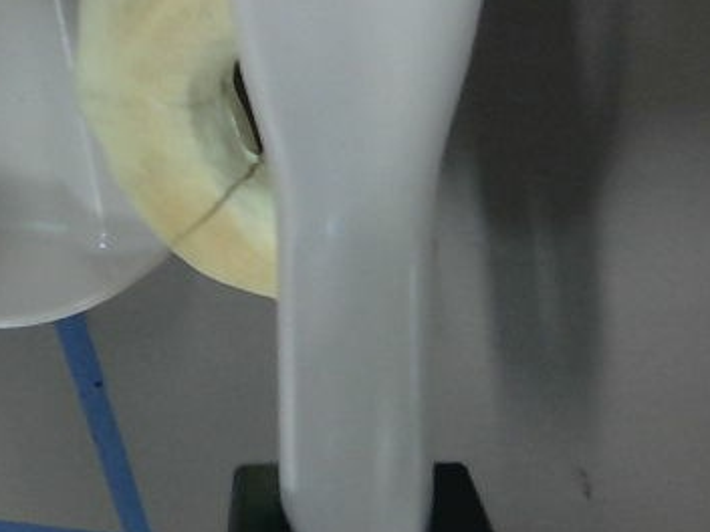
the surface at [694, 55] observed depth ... 0.183m.
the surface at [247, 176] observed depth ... 0.177m.
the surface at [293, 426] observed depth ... 0.138m.
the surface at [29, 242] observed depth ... 0.230m.
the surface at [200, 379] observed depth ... 0.259m.
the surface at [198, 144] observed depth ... 0.174m.
